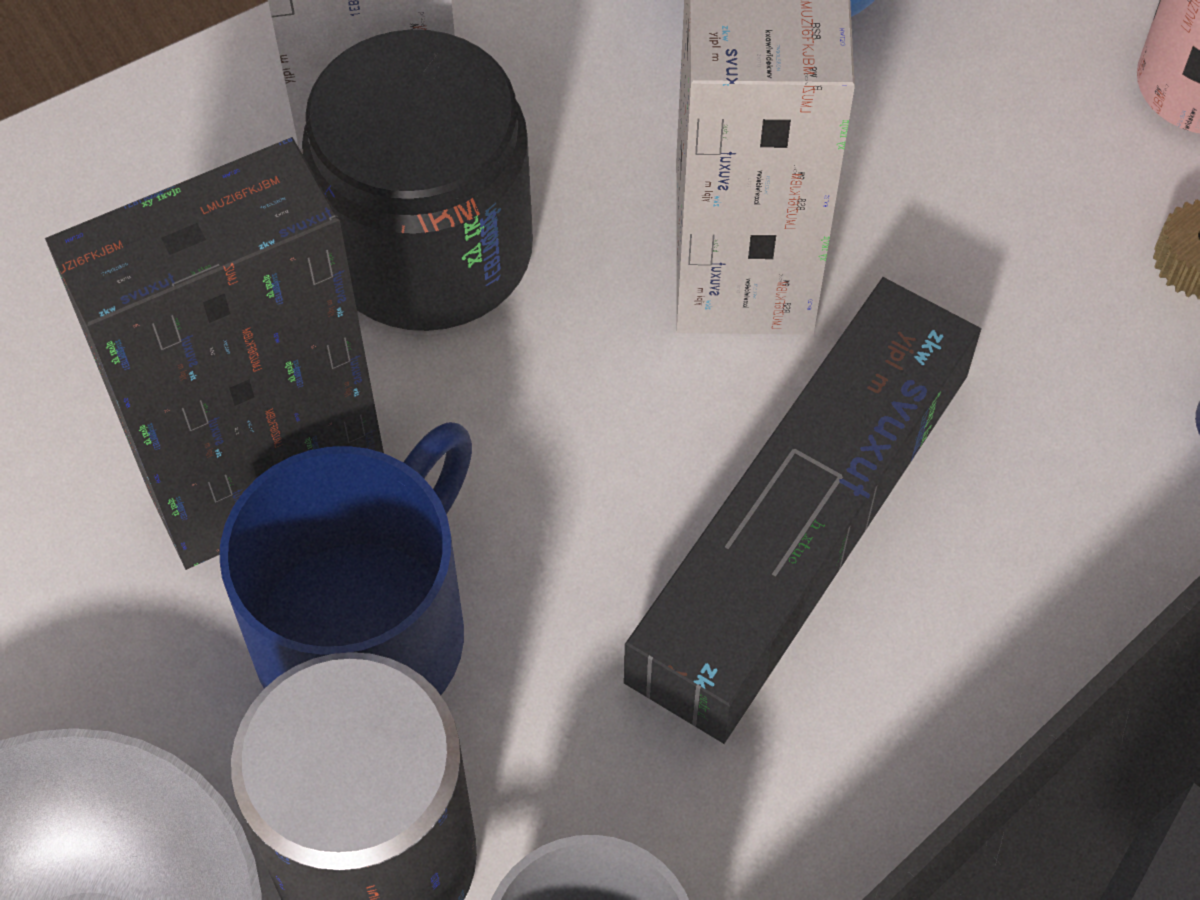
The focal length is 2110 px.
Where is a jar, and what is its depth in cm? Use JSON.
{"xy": [423, 176], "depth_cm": 80.3}
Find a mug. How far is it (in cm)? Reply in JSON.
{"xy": [350, 558], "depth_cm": 82.9}
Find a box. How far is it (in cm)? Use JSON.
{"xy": [759, 160], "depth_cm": 77.7}
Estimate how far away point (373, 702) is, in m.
0.686
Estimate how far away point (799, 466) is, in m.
0.808
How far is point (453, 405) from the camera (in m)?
0.867
